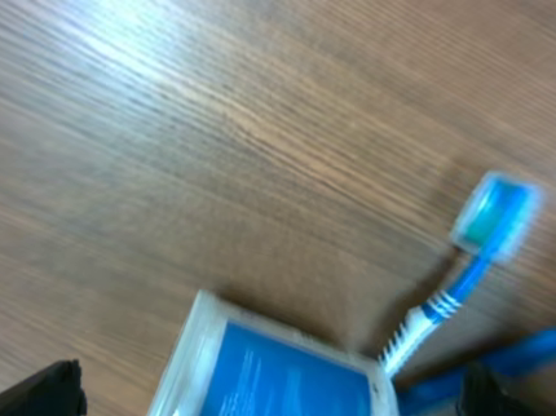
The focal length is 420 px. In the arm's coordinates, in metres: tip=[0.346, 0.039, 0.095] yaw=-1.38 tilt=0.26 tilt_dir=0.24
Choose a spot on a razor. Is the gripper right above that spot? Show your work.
Razor: at (543, 349)
Spot straight below the gripper: (274, 262)
Error right in the picture ≈ 0.127 m
Error up in the picture ≈ -0.039 m
Picture right, in the arm's axes = (cos(yaw), sin(yaw)) = (cos(-1.38), sin(-1.38)) = (0.190, -0.982)
Picture up, in the arm's axes = (-sin(yaw), cos(yaw)) = (0.982, 0.190)
Move = error right * picture right + error up * picture up = 0.127 * (0.190, -0.982) + (-0.039) * (0.982, 0.190) = (-0.014, -0.132) m
Target = tip + move = (0.346, 0.039) + (-0.014, -0.132) = (0.332, -0.093) m
Distance to move = sqrt((-0.014)^2 + (-0.132)^2) = 0.133 m
Lined up (within 0.02 m)? 0.133 >= 0.02, so no
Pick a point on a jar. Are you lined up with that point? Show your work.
Jar: at (272, 394)
Spot straight below the gripper: (274, 262)
Error right in the picture ≈ 0.001 m
Error up in the picture ≈ -0.028 m
Picture right, in the arm's axes = (cos(yaw), sin(yaw)) = (cos(-1.38), sin(-1.38)) = (0.190, -0.982)
Picture up, in the arm's axes = (-sin(yaw), cos(yaw)) = (0.982, 0.190)
Move = error right * picture right + error up * picture up = 0.001 * (0.190, -0.982) + (-0.028) * (0.982, 0.190) = (-0.027, -0.006) m
Target = tip + move = (0.346, 0.039) + (-0.027, -0.006) = (0.319, 0.033) m
Distance to move = sqrt((-0.027)^2 + (-0.006)^2) = 0.028 m
Lined up (within 0.02 m)? 0.028 >= 0.02, so no
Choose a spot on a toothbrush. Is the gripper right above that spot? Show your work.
Toothbrush: at (488, 217)
Spot straight below the gripper: (274, 262)
Error right in the picture ≈ 0.094 m
Error up in the picture ≈ 0.024 m
Picture right, in the arm's axes = (cos(yaw), sin(yaw)) = (cos(-1.38), sin(-1.38)) = (0.190, -0.982)
Picture up, in the arm's axes = (-sin(yaw), cos(yaw)) = (0.982, 0.190)
Move = error right * picture right + error up * picture up = 0.094 * (0.190, -0.982) + 0.024 * (0.982, 0.190) = (0.041, -0.088) m
Target = tip + move = (0.346, 0.039) + (0.041, -0.088) = (0.387, -0.049) m
Distance to move = sqrt(0.041^2 + (-0.088)^2) = 0.097 m
Lined up (within 0.02 m)? 0.097 >= 0.02, so no
